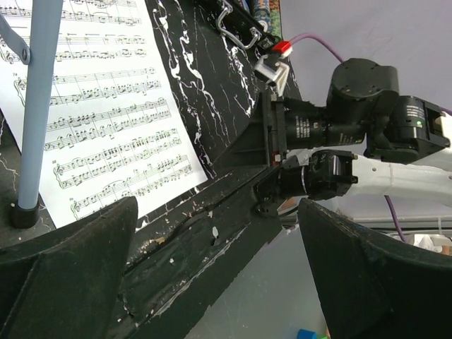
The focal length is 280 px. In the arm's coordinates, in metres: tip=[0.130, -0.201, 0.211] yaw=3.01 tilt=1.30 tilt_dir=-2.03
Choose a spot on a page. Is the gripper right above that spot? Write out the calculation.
Page: pixel (106, 119)
Where the gripper would land: (68, 224)
Error right in the picture ≈ 0.022 m
Error up in the picture ≈ 0.121 m
Picture right, in the arm's axes = (cos(yaw), sin(yaw)) = (cos(3.01), sin(3.01)) = (-0.991, 0.131)
Picture up, in the arm's axes = (-sin(yaw), cos(yaw)) = (-0.131, -0.991)
Move = error right × picture right + error up × picture up = 0.022 × (-0.991, 0.131) + 0.121 × (-0.131, -0.991) = (-0.038, -0.117) m
Goal = tip + move = (0.130, -0.201) + (-0.038, -0.117) = (0.092, -0.318) m
Distance to move = √((-0.038)² + (-0.117)²) = 0.123 m
Lined up (within 0.02 m)? 0.123 ≥ 0.02, so no
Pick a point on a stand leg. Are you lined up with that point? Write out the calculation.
Stand leg: pixel (35, 106)
Where the gripper would land: (68, 224)
Error right in the picture ≈ -0.070 m
Error up in the picture ≈ 0.063 m
Picture right, in the arm's axes = (cos(yaw), sin(yaw)) = (cos(3.01), sin(3.01)) = (-0.991, 0.131)
Picture up, in the arm's axes = (-sin(yaw), cos(yaw)) = (-0.131, -0.991)
Move = error right × picture right + error up × picture up = -0.070 × (-0.991, 0.131) + 0.063 × (-0.131, -0.991) = (0.061, -0.072) m
Goal = tip + move = (0.130, -0.201) + (0.061, -0.072) = (0.191, -0.273) m
Distance to move = √(0.061² + (-0.072)²) = 0.094 m
Lined up (within 0.02 m)? 0.094 ≥ 0.02, so no
